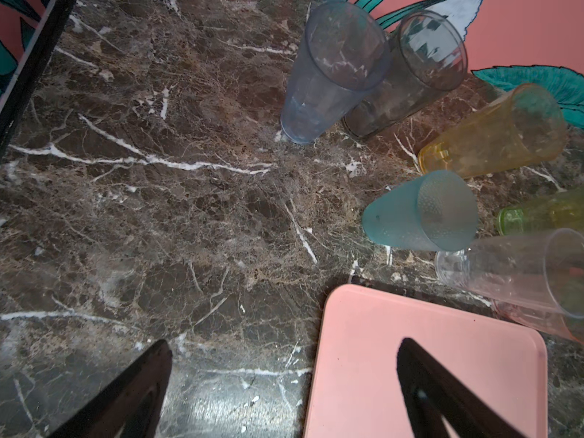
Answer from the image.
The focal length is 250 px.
which farther point (187, 185) or point (393, 325)	Point (393, 325)
greater camera distance (point (534, 80), point (266, 223))	Point (534, 80)
point (422, 25) depth (from camera)	26 centimetres
closer to camera (point (537, 25) vs point (45, 264))	Point (45, 264)
dist point (534, 80) to point (187, 185)	64 centimetres
Euclidean distance point (393, 325) to point (45, 264)	42 centimetres
